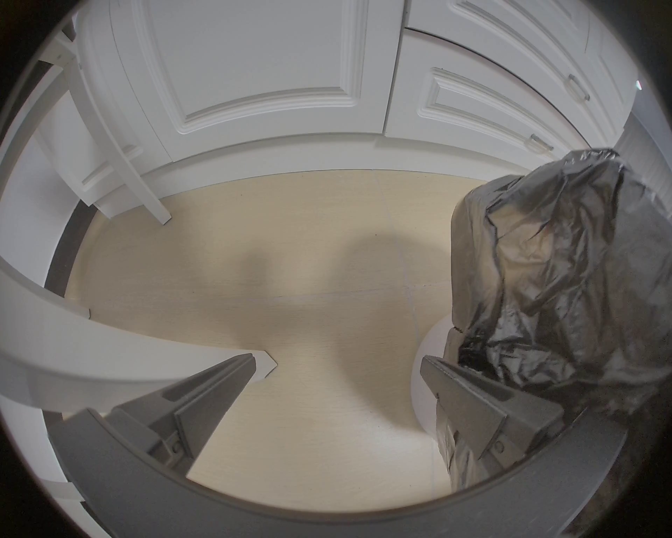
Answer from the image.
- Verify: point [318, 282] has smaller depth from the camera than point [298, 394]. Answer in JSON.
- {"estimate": false}
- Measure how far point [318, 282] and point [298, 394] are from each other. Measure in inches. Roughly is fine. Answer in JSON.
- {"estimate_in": 6}
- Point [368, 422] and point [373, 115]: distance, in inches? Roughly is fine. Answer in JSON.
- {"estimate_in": 17}
